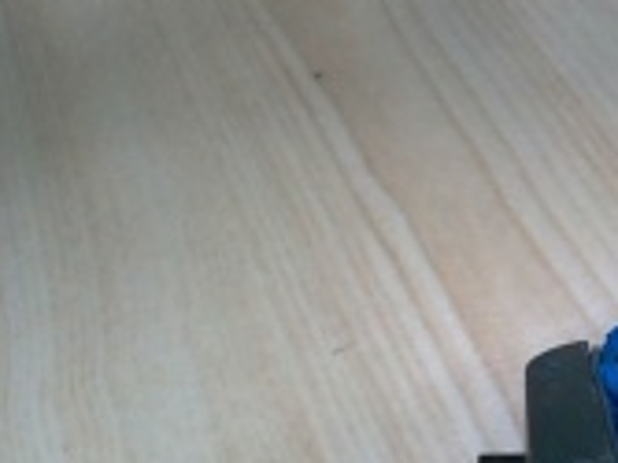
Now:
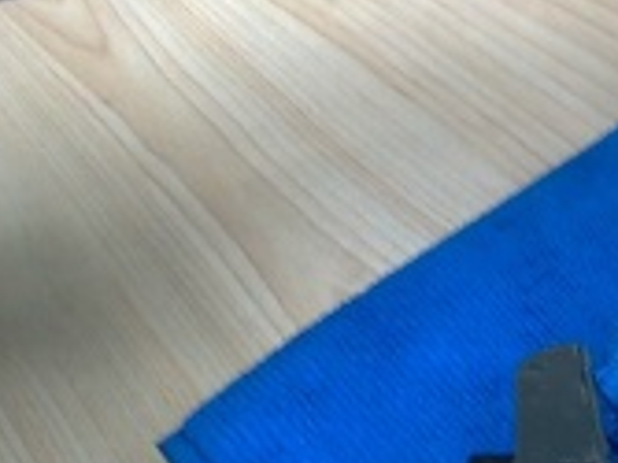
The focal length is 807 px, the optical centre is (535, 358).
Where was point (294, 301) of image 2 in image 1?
out of view
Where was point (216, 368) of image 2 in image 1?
out of view
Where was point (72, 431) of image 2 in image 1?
out of view
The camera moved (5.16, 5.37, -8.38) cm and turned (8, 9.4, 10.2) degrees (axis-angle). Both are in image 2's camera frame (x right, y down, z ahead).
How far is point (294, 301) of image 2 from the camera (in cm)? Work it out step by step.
Match in image 1: out of view, so can't triangulate
Estimated depth ≈ 19.6 cm
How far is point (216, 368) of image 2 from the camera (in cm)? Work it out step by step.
Match in image 1: out of view, so can't triangulate
Estimated depth ≈ 18.6 cm
